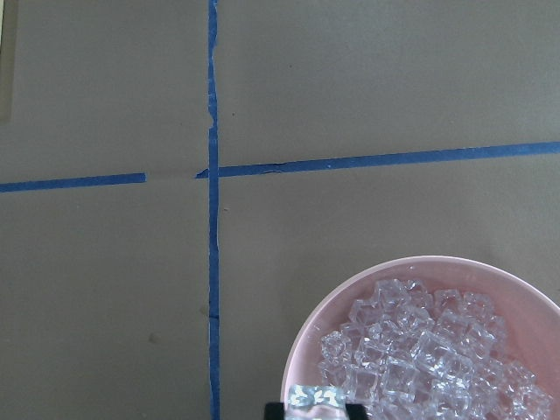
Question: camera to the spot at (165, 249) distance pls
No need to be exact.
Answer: It's about 16 inches away.

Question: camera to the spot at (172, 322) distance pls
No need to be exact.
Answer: It's about 15 inches away.

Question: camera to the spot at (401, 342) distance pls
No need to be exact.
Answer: It's about 12 inches away.

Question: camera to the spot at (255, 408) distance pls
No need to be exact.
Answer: It's about 15 inches away.

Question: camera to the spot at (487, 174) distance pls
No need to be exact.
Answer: It's about 14 inches away.

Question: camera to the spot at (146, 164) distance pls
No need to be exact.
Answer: It's about 16 inches away.

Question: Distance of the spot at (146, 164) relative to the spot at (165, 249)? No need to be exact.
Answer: My estimate is 4 inches.

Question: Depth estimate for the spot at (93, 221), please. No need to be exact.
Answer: 17 inches or so.

